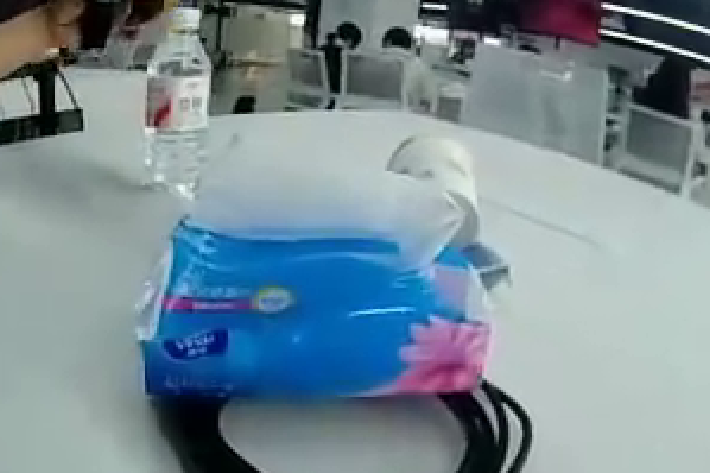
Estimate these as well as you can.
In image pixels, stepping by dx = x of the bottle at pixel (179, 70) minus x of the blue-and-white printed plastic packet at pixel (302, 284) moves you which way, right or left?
left
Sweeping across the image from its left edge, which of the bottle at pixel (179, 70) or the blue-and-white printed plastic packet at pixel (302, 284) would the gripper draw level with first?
the bottle
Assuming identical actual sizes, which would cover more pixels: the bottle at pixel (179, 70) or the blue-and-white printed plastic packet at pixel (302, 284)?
the blue-and-white printed plastic packet
